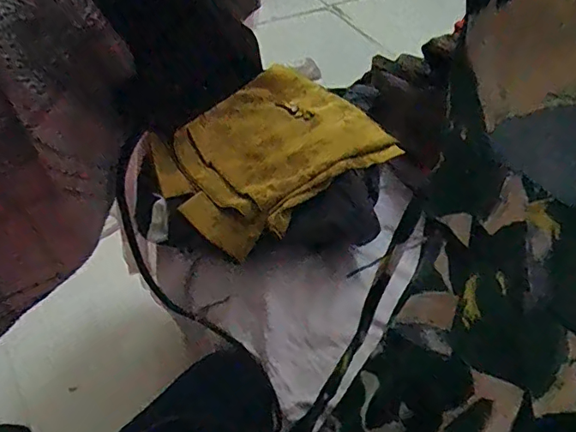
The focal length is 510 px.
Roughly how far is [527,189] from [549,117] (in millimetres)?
44

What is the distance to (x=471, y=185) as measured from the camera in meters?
0.340

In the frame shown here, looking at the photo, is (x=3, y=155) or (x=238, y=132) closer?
(x=3, y=155)

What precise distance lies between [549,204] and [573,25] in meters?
0.096

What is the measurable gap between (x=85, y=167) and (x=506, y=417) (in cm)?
30.3

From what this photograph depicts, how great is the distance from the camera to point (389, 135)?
71.1 centimetres

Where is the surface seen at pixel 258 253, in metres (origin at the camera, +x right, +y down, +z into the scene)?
(-0.037, 0.046, 0.629)

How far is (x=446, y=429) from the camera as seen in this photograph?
38.5 centimetres

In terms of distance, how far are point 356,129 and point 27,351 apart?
0.806 m

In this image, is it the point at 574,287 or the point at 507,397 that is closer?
the point at 574,287

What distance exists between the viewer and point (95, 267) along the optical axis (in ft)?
3.289

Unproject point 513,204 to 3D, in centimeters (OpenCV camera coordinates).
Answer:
(13.8, -0.7, 31.1)

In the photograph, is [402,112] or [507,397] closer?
[507,397]

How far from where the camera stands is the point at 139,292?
1091 mm

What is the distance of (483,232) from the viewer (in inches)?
13.12

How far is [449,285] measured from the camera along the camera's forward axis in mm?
364

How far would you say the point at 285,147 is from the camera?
698 mm

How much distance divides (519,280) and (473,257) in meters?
0.036

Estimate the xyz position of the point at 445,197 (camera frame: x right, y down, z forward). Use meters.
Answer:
(0.114, -0.013, 0.367)

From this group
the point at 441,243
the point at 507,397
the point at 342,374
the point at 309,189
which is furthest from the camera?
the point at 309,189

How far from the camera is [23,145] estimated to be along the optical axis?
225 millimetres

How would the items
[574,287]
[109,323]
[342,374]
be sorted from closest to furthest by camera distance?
[574,287], [342,374], [109,323]

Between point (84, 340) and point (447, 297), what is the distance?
922mm
